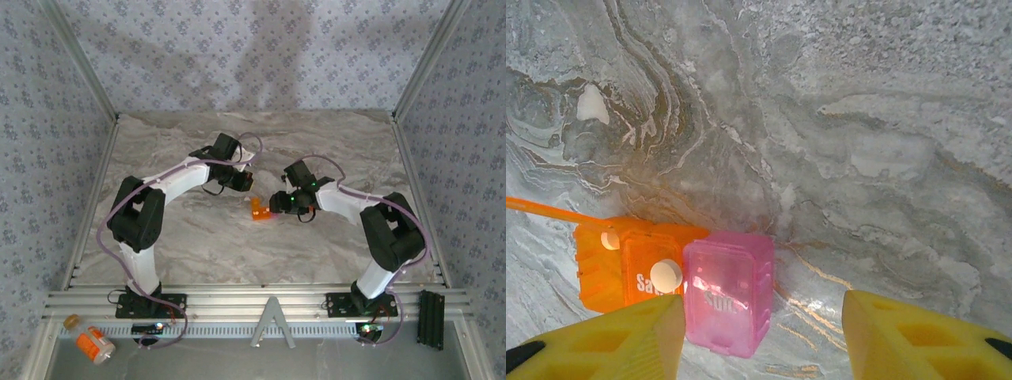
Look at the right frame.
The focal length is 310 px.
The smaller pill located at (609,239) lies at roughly 131 millimetres from the camera.
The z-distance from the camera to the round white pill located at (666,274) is 106 millimetres.
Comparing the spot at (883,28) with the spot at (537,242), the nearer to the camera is the spot at (883,28).
